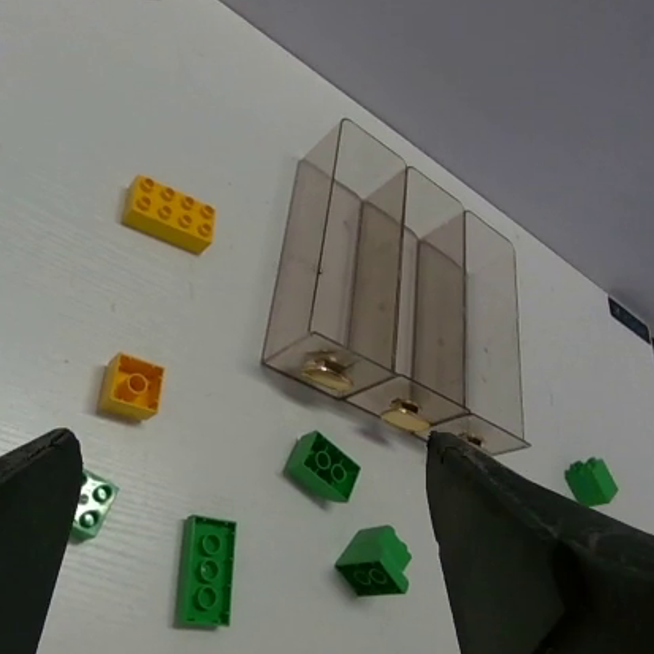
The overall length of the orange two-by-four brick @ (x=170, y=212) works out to 6.6 cm.
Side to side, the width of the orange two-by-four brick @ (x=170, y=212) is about 3.7 cm.
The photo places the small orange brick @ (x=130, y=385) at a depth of 39.0 cm.
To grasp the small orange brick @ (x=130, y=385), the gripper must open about 3.7 cm.
